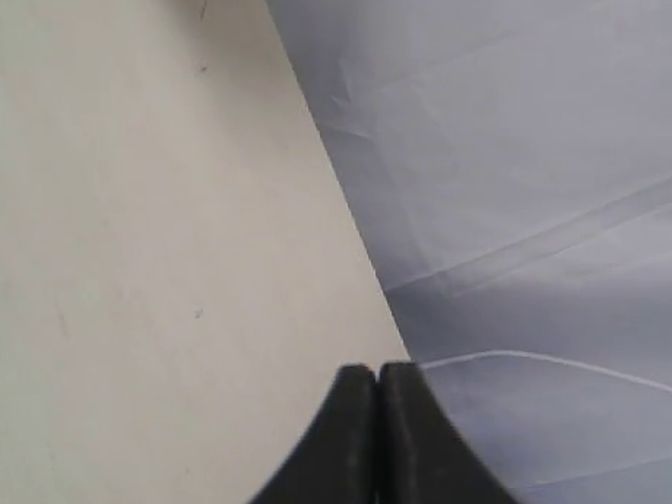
Query: Which of these is closer to the viewer: point (478, 479) or point (623, 306)? Reply in plain English.
Result: Point (478, 479) sits closer.
Query: Which is closer to where the photo was taken from, point (88, 319) or point (392, 228)? Reply in plain English.
Result: It's point (88, 319).
Query: Give me the range from the camera to point (522, 219). Reply in plain English.
Result: That's 789 millimetres.
Query: What's the z-distance of point (113, 177) from the camera? Reply in plain English.
Result: It's roughly 381 millimetres from the lens.
Query: For the log: distance between point (113, 177) and point (392, 228)? Reply in plain English.
Result: It's about 487 millimetres.
Query: What's the camera depth reading for point (344, 237)? Reply in plain English.
Result: 674 millimetres or so.
